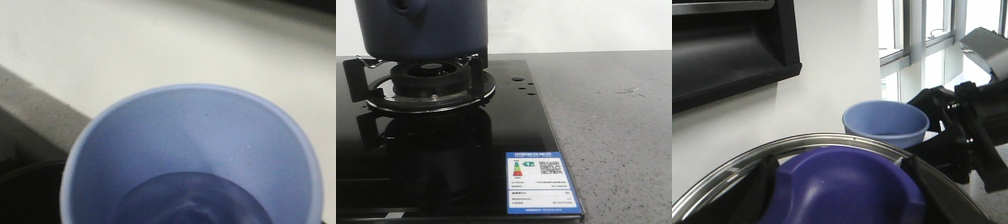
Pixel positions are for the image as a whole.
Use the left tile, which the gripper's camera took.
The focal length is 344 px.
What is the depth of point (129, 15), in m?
0.50
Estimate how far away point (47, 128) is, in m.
0.62
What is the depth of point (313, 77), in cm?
38.8
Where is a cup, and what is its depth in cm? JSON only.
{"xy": [192, 140], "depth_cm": 13.8}
